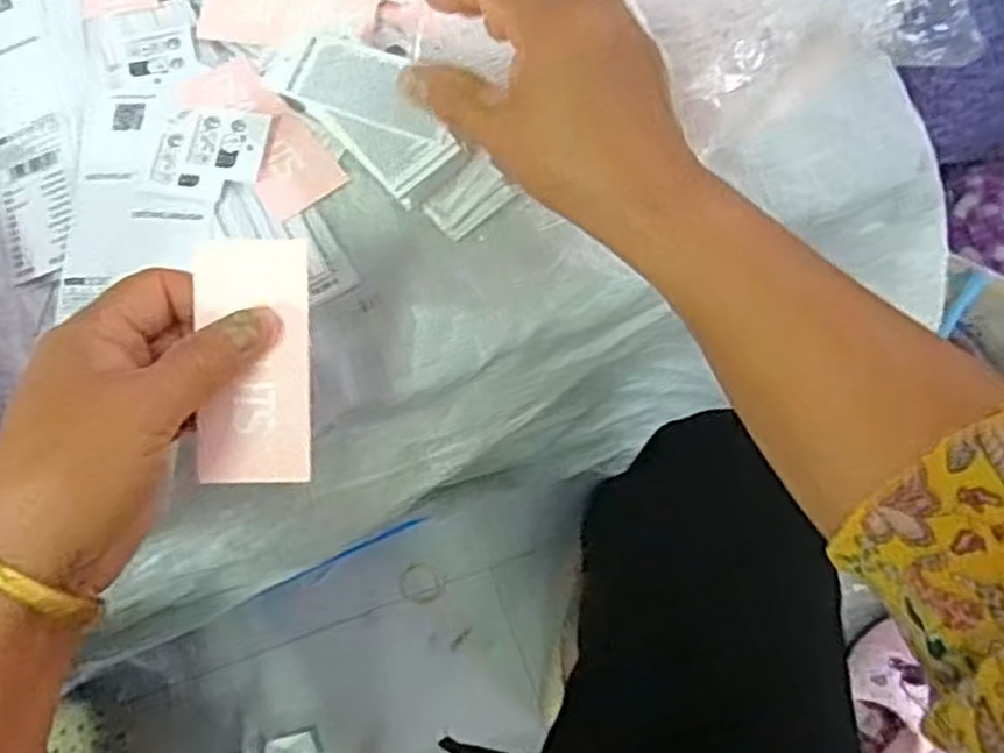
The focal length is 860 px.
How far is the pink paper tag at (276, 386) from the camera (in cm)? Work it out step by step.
Edge pixels: (250, 239), (253, 484)
Physical size: about 9.7 cm
Size in pixels = sqrt((253 - 250)^2 + (484 - 239)^2) = 245 px
Depth = focal length * physical size / size in pixels = 860 * 9.7 / 245 = 34.0 cm
